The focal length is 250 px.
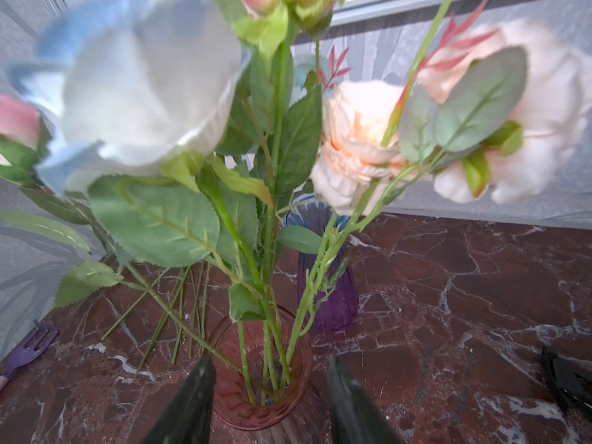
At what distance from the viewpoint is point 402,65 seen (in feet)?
1.584

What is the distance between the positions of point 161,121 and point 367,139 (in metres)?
0.095

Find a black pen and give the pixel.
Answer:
(582, 391)

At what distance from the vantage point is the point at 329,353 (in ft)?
1.378

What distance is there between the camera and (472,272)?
49.9 centimetres

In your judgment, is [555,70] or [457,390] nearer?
[555,70]

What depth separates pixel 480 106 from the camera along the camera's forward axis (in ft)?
0.344

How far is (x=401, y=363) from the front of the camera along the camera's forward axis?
1.316ft

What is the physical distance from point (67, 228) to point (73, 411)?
1.431 feet

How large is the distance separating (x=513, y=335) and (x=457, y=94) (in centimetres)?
45.5

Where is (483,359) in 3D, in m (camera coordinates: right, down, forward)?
(0.268, 0.187, 0.397)

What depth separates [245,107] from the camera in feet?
0.423

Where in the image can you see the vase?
(258, 404)

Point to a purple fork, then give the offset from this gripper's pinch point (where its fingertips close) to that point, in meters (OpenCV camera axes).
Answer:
(33, 345), offset (-0.565, 0.204, 0.388)

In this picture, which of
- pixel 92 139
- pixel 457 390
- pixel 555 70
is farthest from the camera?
pixel 457 390

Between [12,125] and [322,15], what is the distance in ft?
0.731

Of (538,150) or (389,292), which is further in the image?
(389,292)

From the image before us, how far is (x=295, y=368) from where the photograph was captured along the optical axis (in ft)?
0.723

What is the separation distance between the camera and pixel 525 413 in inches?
13.78

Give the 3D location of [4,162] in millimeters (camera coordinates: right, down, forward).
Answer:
(-205, -39, 152)
